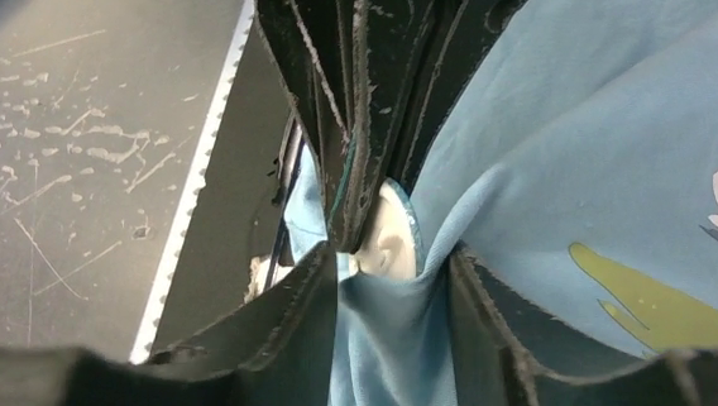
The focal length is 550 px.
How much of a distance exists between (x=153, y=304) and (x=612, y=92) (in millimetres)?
215

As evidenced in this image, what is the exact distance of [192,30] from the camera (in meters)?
0.338

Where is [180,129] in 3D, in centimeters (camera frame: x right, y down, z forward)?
(-9.7, -4.0, 30.3)

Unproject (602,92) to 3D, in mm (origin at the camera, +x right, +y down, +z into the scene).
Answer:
(81, -37, 176)

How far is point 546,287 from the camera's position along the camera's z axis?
6.30 inches

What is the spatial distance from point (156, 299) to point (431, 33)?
7.71 inches

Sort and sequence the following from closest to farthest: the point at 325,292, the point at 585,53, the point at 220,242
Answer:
1. the point at 325,292
2. the point at 585,53
3. the point at 220,242

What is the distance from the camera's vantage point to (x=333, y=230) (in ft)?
0.528

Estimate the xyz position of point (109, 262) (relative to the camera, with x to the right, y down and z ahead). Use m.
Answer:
(-0.126, 0.030, 0.285)

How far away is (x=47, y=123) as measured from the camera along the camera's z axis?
0.368 metres

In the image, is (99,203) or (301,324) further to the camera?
(99,203)

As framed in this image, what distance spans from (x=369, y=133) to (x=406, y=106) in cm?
1.1

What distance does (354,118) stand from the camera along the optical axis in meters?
0.141

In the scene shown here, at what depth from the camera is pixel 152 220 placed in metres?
0.283

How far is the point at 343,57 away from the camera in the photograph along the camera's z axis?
14.4cm

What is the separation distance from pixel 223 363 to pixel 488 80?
0.551 feet

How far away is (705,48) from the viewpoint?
169 millimetres

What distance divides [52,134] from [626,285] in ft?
1.143

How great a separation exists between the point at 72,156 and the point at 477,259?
297mm

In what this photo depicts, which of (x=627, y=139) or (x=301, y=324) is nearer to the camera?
(x=301, y=324)

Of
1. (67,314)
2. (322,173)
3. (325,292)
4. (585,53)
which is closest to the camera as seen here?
(325,292)

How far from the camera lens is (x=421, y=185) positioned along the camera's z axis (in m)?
0.207

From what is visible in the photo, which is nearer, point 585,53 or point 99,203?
point 585,53
